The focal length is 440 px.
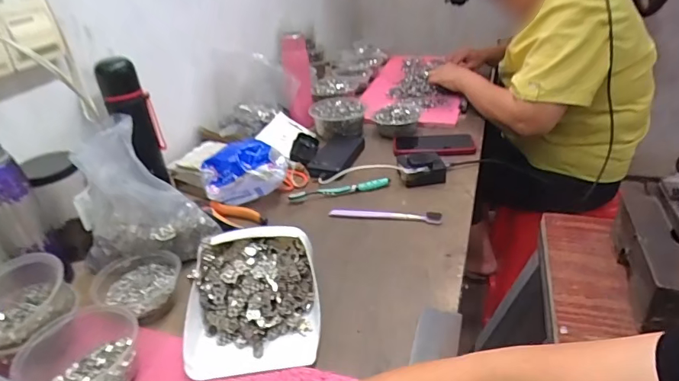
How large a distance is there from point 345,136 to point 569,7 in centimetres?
54.0

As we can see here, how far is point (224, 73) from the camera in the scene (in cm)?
100.5

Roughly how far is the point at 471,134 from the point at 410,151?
15.9 cm

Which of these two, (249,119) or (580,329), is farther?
(249,119)

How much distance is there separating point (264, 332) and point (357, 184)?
1.163 ft

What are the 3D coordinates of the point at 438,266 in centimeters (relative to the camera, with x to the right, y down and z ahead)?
(13.8, 10.6, 61.5)

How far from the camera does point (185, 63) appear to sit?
0.986 metres

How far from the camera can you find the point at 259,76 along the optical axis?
39.94 inches

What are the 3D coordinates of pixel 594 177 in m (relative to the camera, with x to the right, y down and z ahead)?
(0.593, -0.031, 1.020)

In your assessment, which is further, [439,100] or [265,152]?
[439,100]

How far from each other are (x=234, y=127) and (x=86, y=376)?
614mm

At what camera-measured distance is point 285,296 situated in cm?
53.1

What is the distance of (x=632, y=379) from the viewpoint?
28.3cm

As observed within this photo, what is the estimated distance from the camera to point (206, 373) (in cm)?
47.4

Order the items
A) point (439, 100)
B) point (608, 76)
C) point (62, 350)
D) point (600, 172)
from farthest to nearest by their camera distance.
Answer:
point (439, 100)
point (600, 172)
point (608, 76)
point (62, 350)

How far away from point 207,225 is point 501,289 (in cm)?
101.9

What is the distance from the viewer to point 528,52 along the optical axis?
94.1 centimetres

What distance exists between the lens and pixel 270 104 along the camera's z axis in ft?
3.463

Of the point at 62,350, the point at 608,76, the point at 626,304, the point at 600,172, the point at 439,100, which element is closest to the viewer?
the point at 62,350

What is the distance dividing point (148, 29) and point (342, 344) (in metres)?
0.785

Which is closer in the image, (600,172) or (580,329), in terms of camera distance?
(580,329)

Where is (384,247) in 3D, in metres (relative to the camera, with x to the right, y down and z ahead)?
(0.067, 0.085, 0.660)

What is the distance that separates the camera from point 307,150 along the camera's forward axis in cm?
95.4
